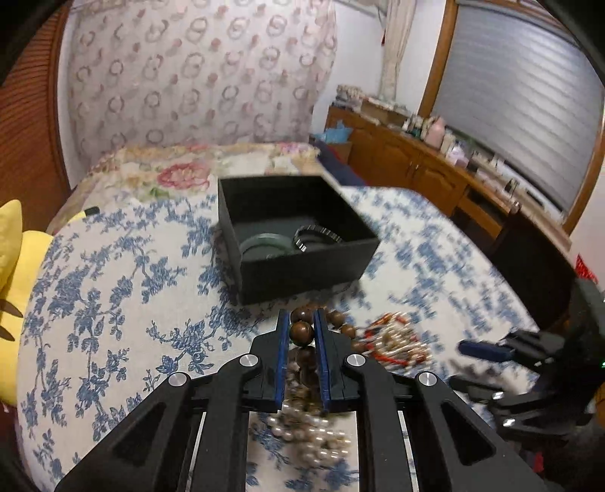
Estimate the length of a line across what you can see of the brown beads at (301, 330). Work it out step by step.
True size ~ 1.3 cm
Endpoints: (298, 346), (304, 321)
Size in the image = sqrt((304 - 298)**2 + (346 - 321)**2) = 26 px
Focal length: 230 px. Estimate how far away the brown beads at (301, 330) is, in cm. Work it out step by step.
Distance = focal length * true size / size in the image = 230 * 1.3 / 26 = 11.5 cm
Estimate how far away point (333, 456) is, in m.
0.108
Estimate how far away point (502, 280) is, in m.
0.304
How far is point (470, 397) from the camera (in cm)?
12.3
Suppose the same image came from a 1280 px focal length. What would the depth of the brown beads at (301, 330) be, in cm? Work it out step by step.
Distance = focal length * true size / size in the image = 1280 * 1.3 / 26 = 64.0 cm
